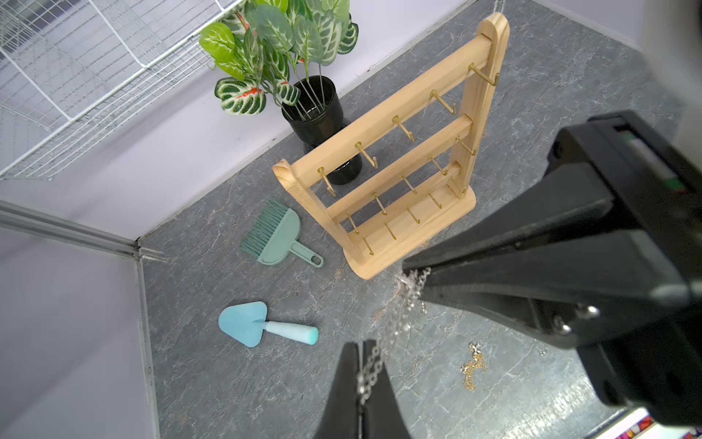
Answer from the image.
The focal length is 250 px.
Between the jewelry display stand near (x=395, y=171) and the surface at (x=85, y=247), the one more in the foreground is the jewelry display stand near (x=395, y=171).
Depth comparison of the surface at (x=257, y=56) and the surface at (x=417, y=333): the farther is the surface at (x=417, y=333).
When the surface at (x=389, y=419) and the surface at (x=374, y=281) are compared by distance to the camera, the closer is the surface at (x=389, y=419).
